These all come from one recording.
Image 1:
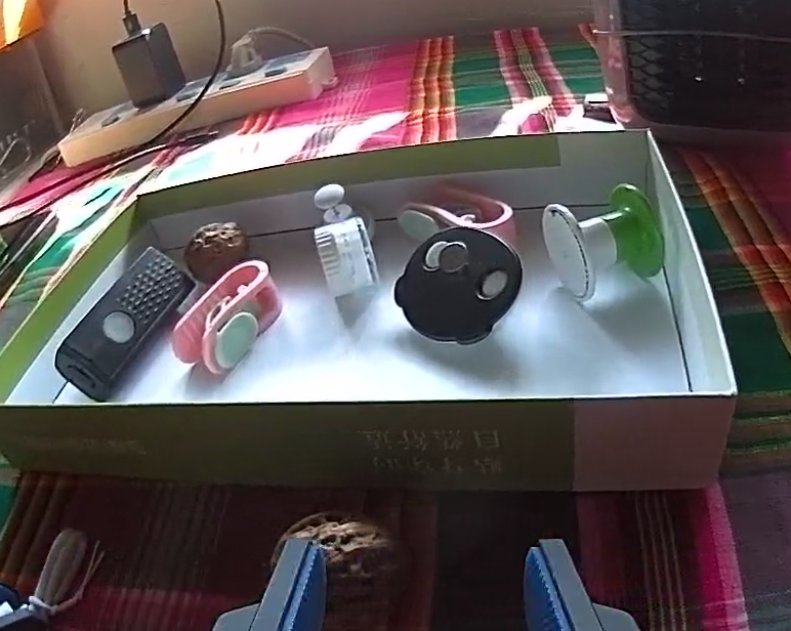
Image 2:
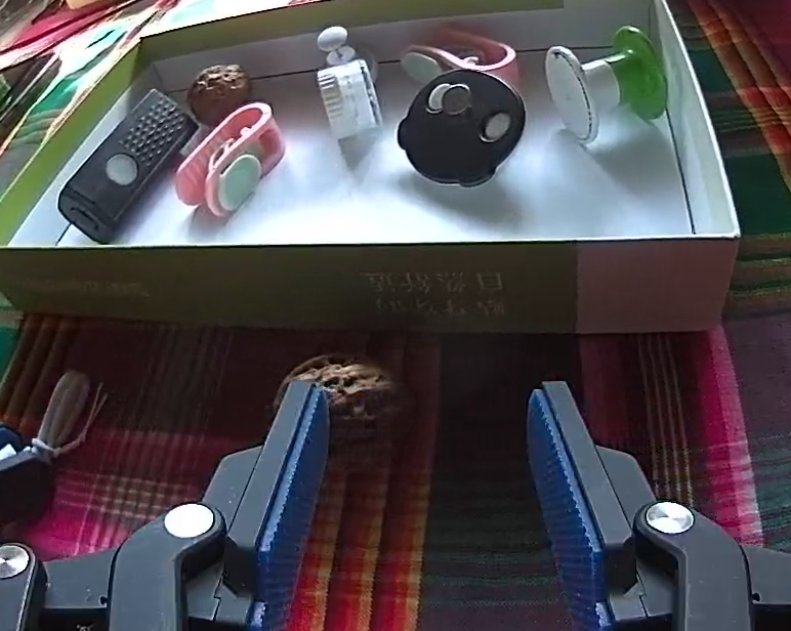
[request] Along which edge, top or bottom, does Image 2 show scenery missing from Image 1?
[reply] bottom
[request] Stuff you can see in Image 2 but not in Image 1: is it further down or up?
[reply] down
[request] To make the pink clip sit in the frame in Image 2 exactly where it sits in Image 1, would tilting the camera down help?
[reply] no
